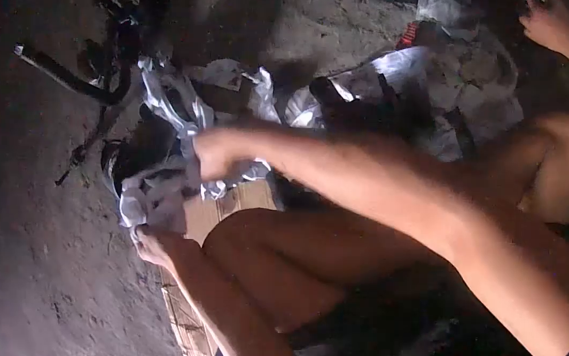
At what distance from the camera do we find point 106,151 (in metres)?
0.760

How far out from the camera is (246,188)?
0.675m

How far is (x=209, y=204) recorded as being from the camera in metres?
0.699

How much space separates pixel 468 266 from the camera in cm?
20.2

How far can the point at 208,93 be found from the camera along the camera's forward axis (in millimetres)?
736

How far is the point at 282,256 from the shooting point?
44.8 cm

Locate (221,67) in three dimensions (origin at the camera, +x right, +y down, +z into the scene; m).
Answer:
(-0.155, -0.259, 0.731)

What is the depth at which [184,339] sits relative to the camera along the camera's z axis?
70.6 cm

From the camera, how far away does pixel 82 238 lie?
85.8 cm

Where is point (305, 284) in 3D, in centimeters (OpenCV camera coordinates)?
(2.7, 14.6, 43.7)

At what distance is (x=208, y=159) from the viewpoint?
384 millimetres
